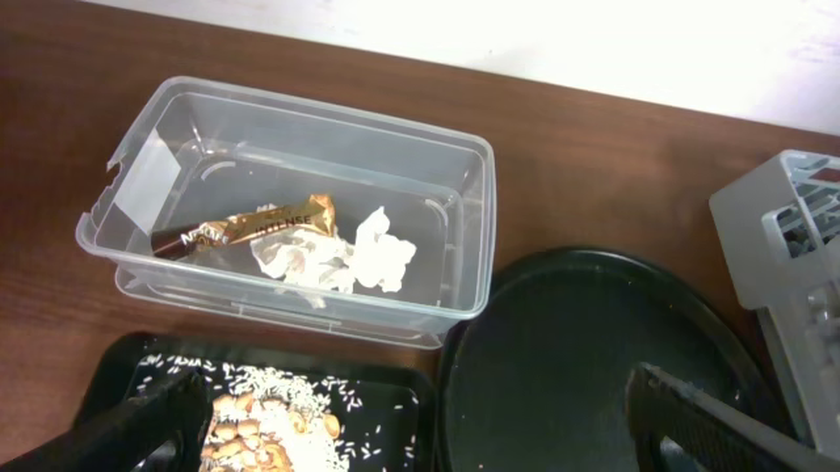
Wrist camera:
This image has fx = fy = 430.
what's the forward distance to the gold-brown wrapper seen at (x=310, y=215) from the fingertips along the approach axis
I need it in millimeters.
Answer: Along where the gripper points, the separation between its tips and the gold-brown wrapper seen at (x=310, y=215) is 300 mm.
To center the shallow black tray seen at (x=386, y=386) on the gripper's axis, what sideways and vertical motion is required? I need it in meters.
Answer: The alignment correction needed for the shallow black tray seen at (x=386, y=386) in the gripper frame is 0.032 m to the left and 0.225 m down.
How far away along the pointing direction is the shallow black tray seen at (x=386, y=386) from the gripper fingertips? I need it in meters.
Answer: The forward offset of the shallow black tray seen at (x=386, y=386) from the gripper's fingertips along the approach axis is 0.222 m.
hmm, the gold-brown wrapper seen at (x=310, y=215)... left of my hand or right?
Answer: In this image, the gold-brown wrapper seen at (x=310, y=215) sits on the gripper's left.
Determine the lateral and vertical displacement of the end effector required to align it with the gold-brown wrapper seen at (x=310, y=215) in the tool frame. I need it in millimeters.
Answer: Aligning the claw with the gold-brown wrapper seen at (x=310, y=215) in the gripper's own frame takes 105 mm to the left and 87 mm down.
